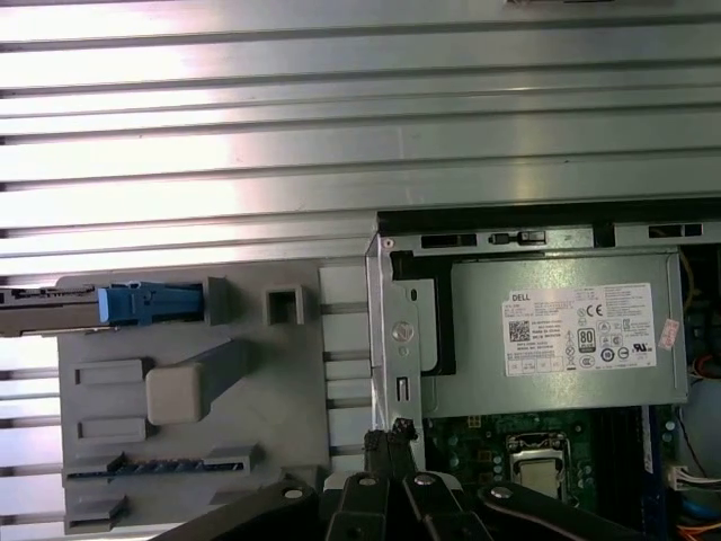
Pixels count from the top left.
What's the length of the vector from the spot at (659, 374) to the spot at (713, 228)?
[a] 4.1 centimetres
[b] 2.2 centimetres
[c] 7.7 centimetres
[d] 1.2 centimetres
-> c
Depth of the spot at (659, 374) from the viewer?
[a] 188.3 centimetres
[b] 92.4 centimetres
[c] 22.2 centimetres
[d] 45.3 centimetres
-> c
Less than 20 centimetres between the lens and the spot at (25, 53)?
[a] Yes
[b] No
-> b
